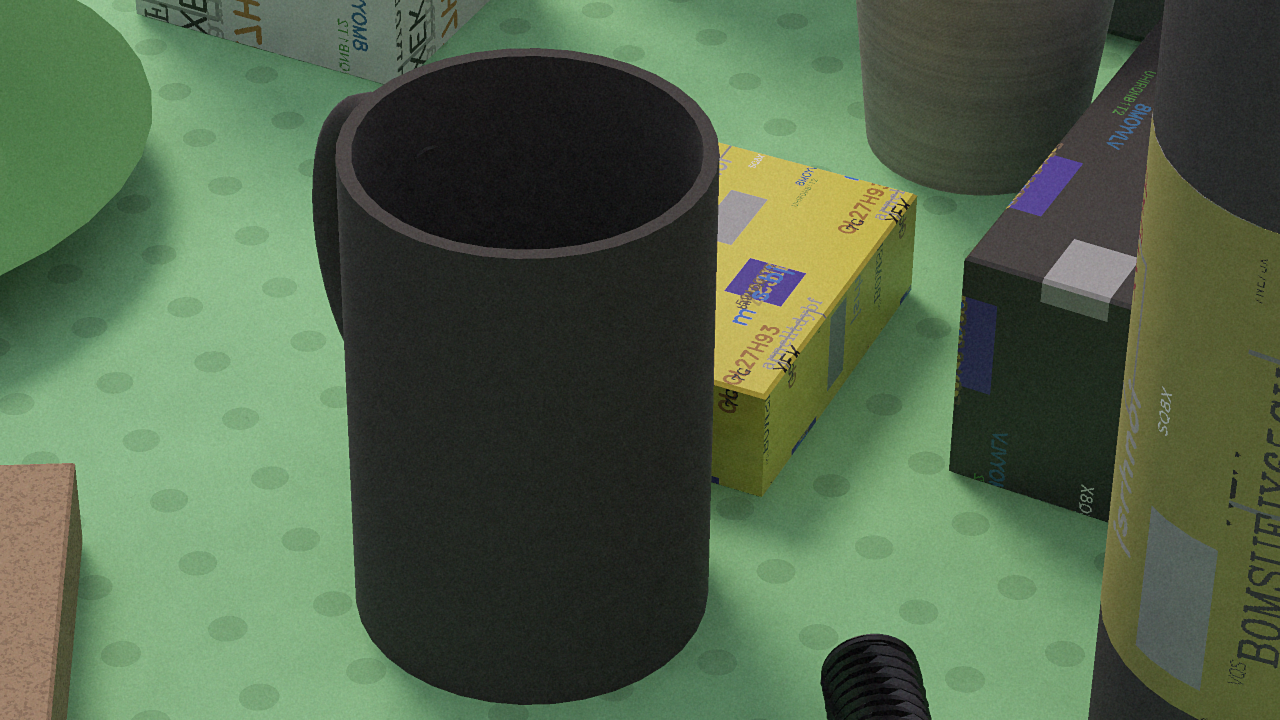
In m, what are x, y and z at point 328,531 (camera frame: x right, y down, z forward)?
(-0.066, 0.037, 0.800)

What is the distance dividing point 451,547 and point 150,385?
0.132 metres

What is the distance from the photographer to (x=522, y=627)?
0.744 meters

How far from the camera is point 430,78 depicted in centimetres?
74.4

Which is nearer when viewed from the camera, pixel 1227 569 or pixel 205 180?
pixel 1227 569

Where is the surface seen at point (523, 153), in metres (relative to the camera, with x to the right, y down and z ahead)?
(-0.024, -0.042, 0.762)

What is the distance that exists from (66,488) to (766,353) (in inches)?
5.95

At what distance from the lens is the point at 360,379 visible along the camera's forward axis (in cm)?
73.2

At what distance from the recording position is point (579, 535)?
2.403ft

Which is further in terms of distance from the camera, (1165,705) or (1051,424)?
(1051,424)

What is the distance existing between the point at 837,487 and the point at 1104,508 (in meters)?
0.058

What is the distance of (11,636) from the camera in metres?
0.738

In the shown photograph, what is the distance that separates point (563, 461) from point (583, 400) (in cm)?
1.5

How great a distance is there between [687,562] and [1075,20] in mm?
193

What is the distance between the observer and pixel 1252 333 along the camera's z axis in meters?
0.642

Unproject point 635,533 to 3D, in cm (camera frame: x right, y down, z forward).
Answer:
(-0.1, 3.4, 73.9)

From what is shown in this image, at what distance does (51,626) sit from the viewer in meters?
0.741

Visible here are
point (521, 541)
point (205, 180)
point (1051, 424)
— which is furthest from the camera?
point (205, 180)

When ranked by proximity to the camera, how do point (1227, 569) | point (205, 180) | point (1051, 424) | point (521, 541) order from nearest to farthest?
point (1227, 569), point (521, 541), point (1051, 424), point (205, 180)

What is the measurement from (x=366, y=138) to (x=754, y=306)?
12.1 cm

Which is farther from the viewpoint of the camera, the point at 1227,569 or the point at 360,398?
the point at 360,398

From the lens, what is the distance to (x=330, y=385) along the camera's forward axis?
0.842 m

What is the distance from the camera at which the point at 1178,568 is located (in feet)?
2.235
